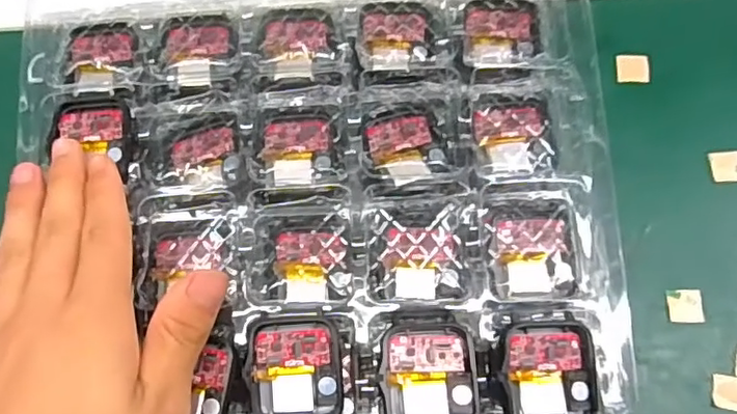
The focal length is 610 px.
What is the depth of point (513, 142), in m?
0.27
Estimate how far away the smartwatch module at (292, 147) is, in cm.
28.3
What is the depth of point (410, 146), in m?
0.27
